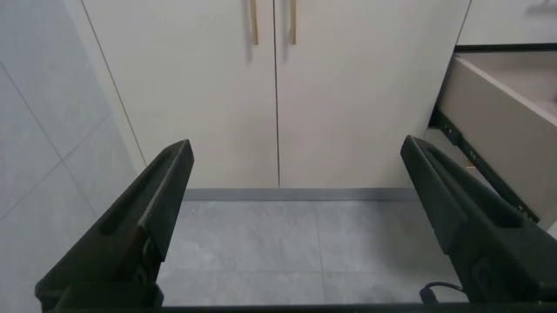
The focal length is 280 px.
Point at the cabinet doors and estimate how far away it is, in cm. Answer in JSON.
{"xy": [365, 87], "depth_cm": 69.2}
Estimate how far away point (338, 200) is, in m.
1.020
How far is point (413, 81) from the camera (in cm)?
67.7
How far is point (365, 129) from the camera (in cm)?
76.8
